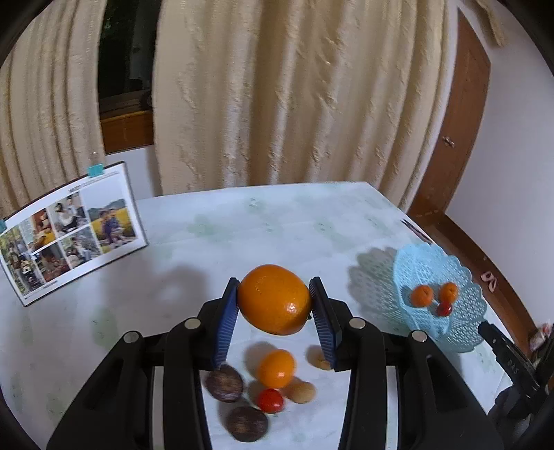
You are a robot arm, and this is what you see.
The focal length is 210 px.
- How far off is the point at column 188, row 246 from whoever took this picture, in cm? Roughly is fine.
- 32 cm.
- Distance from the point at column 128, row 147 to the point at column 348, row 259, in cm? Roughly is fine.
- 67 cm.
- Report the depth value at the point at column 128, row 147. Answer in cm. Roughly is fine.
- 51 cm.
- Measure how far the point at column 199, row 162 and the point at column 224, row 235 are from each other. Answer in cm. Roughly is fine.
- 35 cm.
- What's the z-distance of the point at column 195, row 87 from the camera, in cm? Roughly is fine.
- 45 cm.
